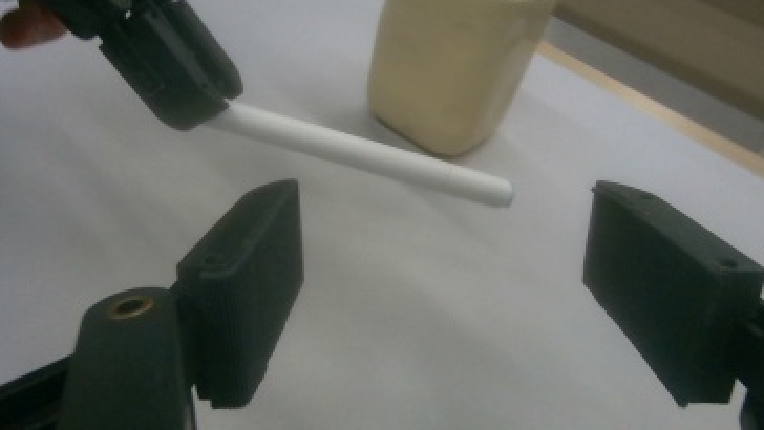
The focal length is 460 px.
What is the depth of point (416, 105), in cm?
28.1
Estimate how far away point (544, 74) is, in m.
0.43
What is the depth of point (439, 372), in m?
0.19
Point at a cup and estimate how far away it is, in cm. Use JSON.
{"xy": [462, 24], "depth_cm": 23.9}
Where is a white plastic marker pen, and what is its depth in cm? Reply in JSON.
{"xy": [364, 154], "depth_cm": 18.1}
